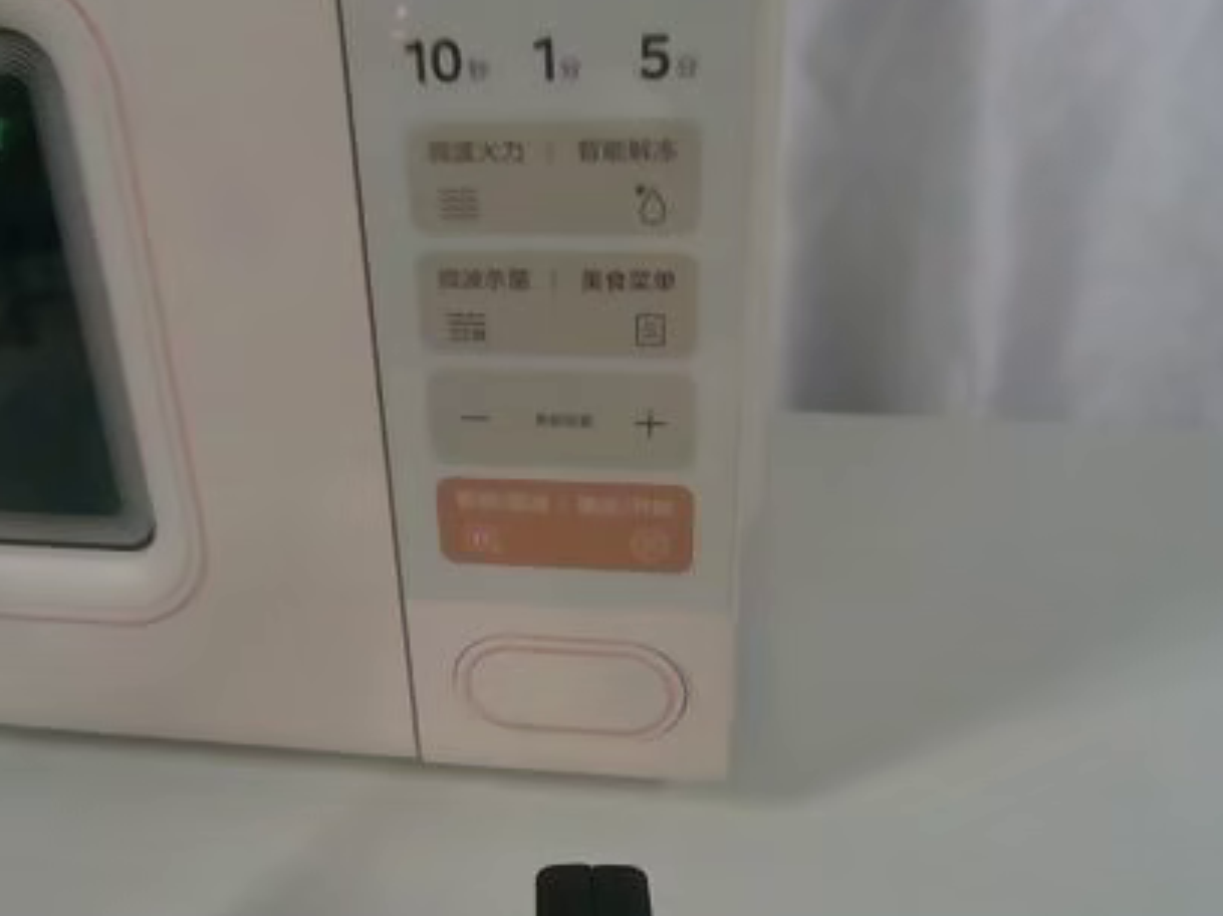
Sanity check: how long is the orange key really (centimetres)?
5.9

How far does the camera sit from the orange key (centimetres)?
27.2

